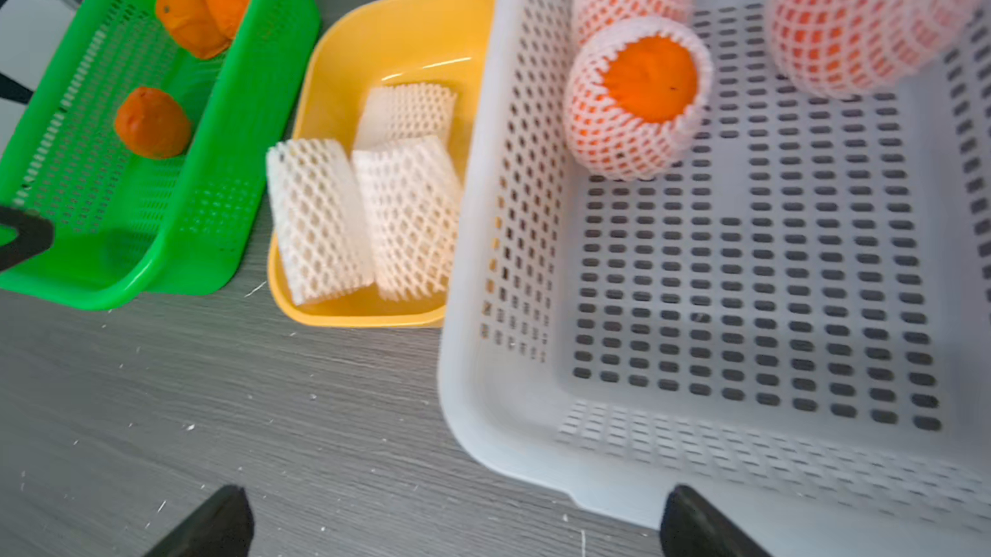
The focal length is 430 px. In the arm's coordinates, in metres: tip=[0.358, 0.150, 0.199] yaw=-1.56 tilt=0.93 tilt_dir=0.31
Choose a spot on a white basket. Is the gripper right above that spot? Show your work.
White basket: at (536, 457)
Spot straight below the gripper: (542, 486)
Error right in the image ≈ -0.002 m
Error up in the image ≈ 0.010 m
Image right, in the arm's axes = (cos(yaw), sin(yaw)) = (cos(-1.56), sin(-1.56)) = (0.011, -1.000)
Image up, in the arm's axes = (-sin(yaw), cos(yaw)) = (1.000, 0.011)
Move = error right × image right + error up × image up = -0.002 × (0.011, -1.000) + 0.010 × (1.000, 0.011) = (0.010, 0.002) m
Target = tip + move = (0.358, 0.150) + (0.010, 0.002) = (0.368, 0.152) m
Distance to move = √(0.010² + 0.002²) = 0.010 m
Lined up (within 0.02 m)? 0.010 < 0.02, so yes
